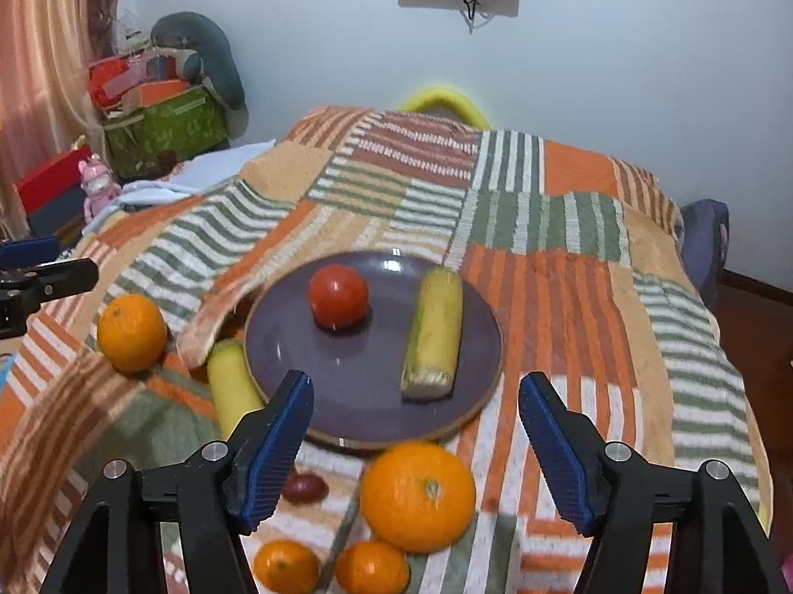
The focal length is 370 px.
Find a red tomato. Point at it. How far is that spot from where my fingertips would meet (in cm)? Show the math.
Where the fingertips would meet: pixel (416, 389), depth ≈ 12.9 cm
Red tomato: pixel (336, 289), depth ≈ 26.7 cm
Forward = object depth - fingertip depth = 26.7 - 12.9 = 13.8 cm
Right of the fingertips ≈ -5.8 cm
Down from the fingertips ≈ -3.5 cm
Total distance = √(forward² + right² + down²) = √(13.8² + (-5.8)² + (-3.5)²) = 15.4 cm
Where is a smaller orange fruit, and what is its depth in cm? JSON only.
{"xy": [372, 571], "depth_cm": 13.8}
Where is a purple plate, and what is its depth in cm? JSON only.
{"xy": [353, 367], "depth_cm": 26.1}
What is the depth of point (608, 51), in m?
0.919
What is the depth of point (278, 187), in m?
0.462
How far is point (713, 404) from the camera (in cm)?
23.5
